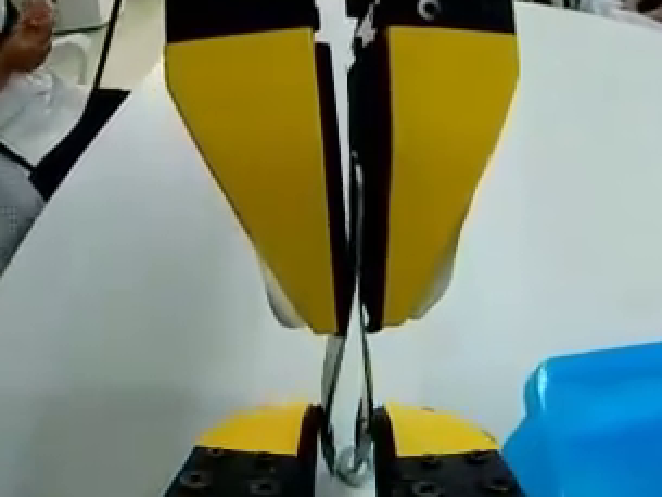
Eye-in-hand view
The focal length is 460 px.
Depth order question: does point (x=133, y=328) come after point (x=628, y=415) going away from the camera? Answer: Yep.
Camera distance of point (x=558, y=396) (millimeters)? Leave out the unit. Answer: 109
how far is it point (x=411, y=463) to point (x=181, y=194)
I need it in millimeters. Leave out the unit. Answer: 208
